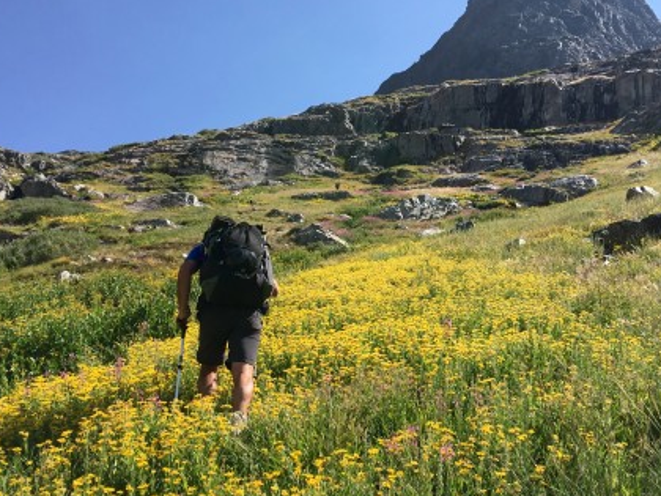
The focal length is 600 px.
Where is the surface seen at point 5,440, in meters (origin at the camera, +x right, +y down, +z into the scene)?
(-3.14, 1.87, 6.02)

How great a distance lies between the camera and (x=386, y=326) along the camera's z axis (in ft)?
26.7

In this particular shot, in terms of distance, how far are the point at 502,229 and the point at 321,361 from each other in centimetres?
1879

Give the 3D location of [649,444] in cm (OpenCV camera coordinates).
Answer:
(199, 123, 359)

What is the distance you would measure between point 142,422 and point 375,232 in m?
32.3

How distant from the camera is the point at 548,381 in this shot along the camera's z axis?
16.8ft

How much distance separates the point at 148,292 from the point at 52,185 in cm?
5564

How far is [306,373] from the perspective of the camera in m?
6.40

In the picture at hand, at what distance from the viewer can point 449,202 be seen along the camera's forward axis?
47.9 m

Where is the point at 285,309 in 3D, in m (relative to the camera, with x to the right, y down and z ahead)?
(-0.85, 1.19, 11.67)

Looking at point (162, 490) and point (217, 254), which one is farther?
point (217, 254)

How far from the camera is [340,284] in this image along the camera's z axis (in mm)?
14029

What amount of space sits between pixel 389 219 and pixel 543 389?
1527 inches

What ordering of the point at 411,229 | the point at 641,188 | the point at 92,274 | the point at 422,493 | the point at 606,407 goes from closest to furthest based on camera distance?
the point at 422,493 < the point at 606,407 < the point at 92,274 < the point at 641,188 < the point at 411,229

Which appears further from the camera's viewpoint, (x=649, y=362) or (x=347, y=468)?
(x=649, y=362)

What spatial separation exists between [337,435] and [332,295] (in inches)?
298

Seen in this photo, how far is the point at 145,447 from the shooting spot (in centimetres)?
483

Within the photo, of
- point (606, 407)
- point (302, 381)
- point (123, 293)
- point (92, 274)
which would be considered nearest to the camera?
point (606, 407)

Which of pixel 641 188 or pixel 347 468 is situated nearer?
pixel 347 468

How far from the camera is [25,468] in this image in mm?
5143

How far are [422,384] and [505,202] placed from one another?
43.1 metres

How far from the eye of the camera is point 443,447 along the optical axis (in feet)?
12.3

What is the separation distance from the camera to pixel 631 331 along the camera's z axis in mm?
6472
